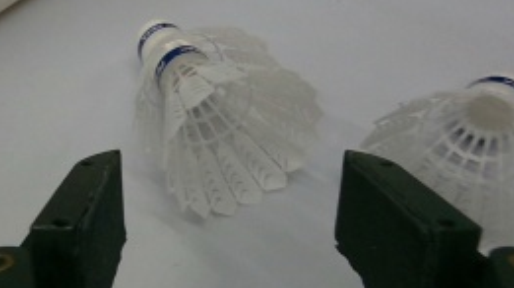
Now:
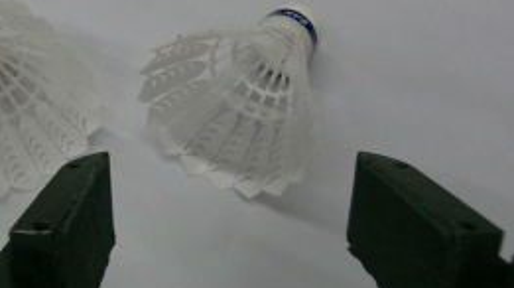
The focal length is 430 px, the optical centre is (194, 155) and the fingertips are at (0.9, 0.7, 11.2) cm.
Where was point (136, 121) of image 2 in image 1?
[332, 165]
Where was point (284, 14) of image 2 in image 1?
[496, 80]
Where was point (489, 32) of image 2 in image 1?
out of view
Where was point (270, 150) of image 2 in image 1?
[477, 214]
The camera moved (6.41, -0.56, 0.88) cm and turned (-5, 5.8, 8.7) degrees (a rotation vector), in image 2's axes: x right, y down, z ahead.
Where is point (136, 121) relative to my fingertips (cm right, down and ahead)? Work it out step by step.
Same point in image 1: (332, 165)
Lens distortion: small
Without the rotation = (332, 165) rotated by (5, -5.8, -8.7) degrees = (283, 110)
Shift in x = 283 - 136 = 147 px
Pixels from centre = 283 - 194 = 89 px
Depth = (focal length · move right - pixels from centre · move ahead) / shift = (430 · 6.41 - 89 · 0.88) / 147 = (2756.3 - 78.32) / 147 = 2677.98 / 147 = 18.2 cm
Right of the camera = (x - centre x) · depth / focal length = (136 - 194) · 18.2 / 430 = -2.5 cm
Down from the camera = (y - centre y) · depth / focal length = (121 - 155) · 18.2 / 430 = -1.4 cm
From the fingertips = (right, down, depth) - fingertips = (-2.5, -1.4, 18.2) - (0.9, 0.7, 11.2) = (-3.4, -2.1, 7.0) cm
Between the fingers? no
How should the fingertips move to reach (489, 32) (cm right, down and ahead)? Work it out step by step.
Same point in image 1: out of view, so can't triangulate
Depth by eye ≈ 18.7 cm
Right of the camera ≈ 13.0 cm
Down from the camera ≈ -5.4 cm
From the fingertips = (right, down, depth) - fingertips = (13.0, -5.4, 18.7) - (0.9, 0.7, 11.2) = (12.1, -6.1, 7.5) cm
Between the fingers? no
